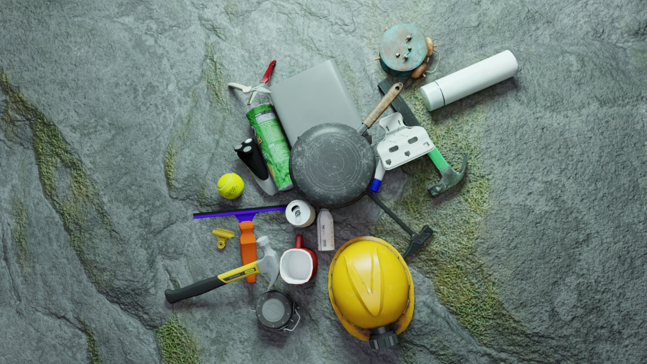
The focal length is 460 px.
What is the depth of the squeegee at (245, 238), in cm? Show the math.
Opposite edges: (193, 215), (286, 206)
Real size parallel to the image plane ≈ 23.4 cm
Apparent size = √((286 − 193)² + (215 − 206)²) = 93 px
Depth = focal length × real size / apparent size = 460 × 23.4 / 93 = 115.7 cm
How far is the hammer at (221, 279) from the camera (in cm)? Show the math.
Opposite edges: (169, 302), (270, 246)
Real size parallel to the image plane ≈ 28.4 cm
Apparent size = √((270 − 169)² + (302 − 246)²) = 115 px
Depth = focal length × real size / apparent size = 460 × 28.4 / 115 = 113.6 cm
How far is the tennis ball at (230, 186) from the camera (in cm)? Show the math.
Opposite edges: (217, 186), (244, 186)
Real size parallel to the image plane ≈ 6.8 cm
Apparent size = 244 − 217 = 27 px
Depth = focal length × real size / apparent size = 460 × 6.8 / 27 = 115.9 cm
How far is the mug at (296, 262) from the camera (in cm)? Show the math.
Opposite edges: (298, 234), (298, 284)
Real size parallel to the image plane ≈ 12.2 cm
Apparent size = 284 − 234 = 50 px
Depth = focal length × real size / apparent size = 460 × 12.2 / 50 = 112.2 cm
